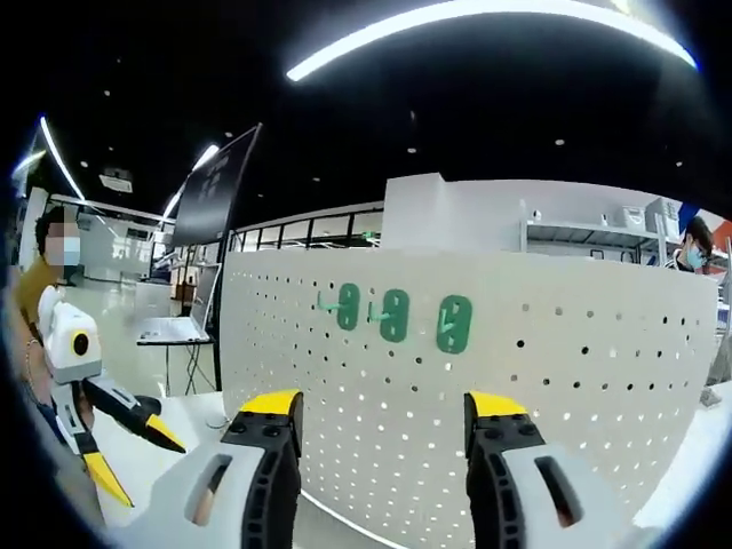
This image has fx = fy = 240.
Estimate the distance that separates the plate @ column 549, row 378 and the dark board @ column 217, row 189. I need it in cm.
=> 83.4 cm
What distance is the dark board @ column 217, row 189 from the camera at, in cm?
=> 57.7 cm
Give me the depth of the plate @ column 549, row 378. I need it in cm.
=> 13.2 cm
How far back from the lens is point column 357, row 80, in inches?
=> 64.0 in
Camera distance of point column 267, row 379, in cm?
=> 30.4 cm
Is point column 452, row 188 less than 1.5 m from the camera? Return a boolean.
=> False
